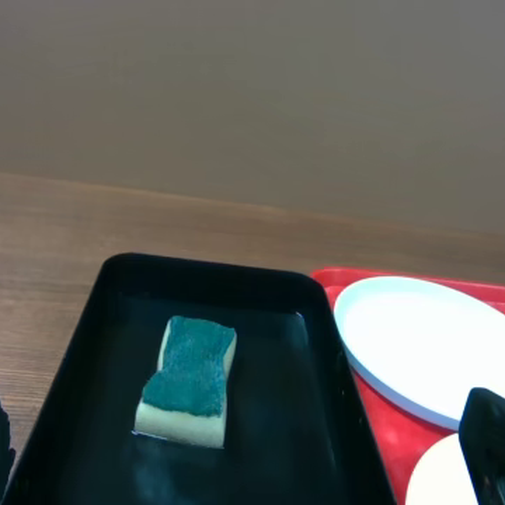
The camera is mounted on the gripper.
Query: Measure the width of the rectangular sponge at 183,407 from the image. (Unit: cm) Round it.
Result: 5 centimeters
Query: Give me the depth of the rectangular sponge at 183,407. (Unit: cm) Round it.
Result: 27 centimeters
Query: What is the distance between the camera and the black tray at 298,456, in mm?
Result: 285 millimeters
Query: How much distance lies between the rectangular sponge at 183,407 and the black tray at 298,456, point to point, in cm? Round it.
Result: 8 centimeters
